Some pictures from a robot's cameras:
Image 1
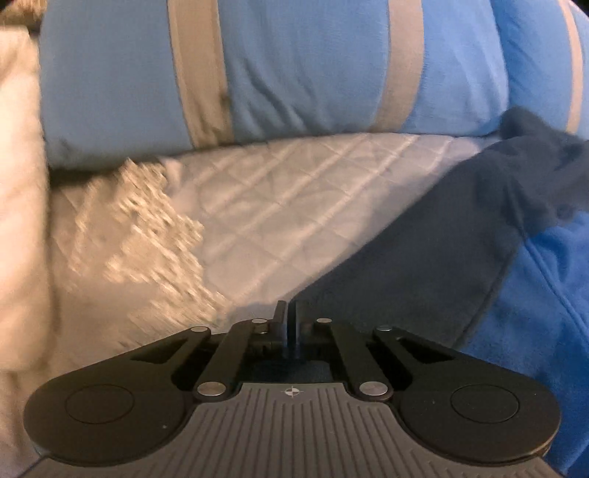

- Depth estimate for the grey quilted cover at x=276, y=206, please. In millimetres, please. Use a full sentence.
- From the lens, the grey quilted cover at x=276, y=206 is about 203 millimetres away.
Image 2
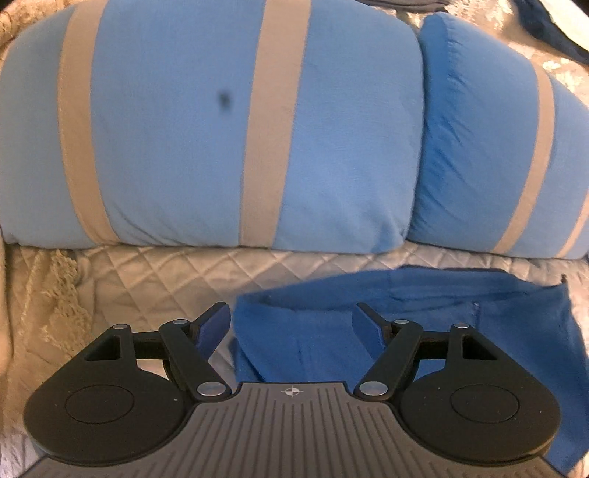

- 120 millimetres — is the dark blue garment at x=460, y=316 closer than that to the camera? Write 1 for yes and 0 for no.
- 0
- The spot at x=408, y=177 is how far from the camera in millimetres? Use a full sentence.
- The image puts the spot at x=408, y=177 at a depth of 284 millimetres.
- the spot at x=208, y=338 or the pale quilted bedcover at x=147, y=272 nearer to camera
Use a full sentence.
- Between the spot at x=208, y=338 and the pale quilted bedcover at x=147, y=272, the lens is nearest to the spot at x=208, y=338.
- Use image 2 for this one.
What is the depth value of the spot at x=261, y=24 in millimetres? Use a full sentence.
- The range from the camera to the spot at x=261, y=24 is 193 millimetres.
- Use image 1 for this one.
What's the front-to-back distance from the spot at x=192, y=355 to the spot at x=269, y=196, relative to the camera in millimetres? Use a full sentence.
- The range offset of the spot at x=269, y=196 beyond the spot at x=192, y=355 is 135 millimetres.
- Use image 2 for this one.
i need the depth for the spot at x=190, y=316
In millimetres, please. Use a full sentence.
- The spot at x=190, y=316 appears at a camera distance of 254 millimetres.
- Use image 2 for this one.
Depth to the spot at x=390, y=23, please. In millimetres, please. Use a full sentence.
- Along the camera's viewing axis, the spot at x=390, y=23 is 222 millimetres out.
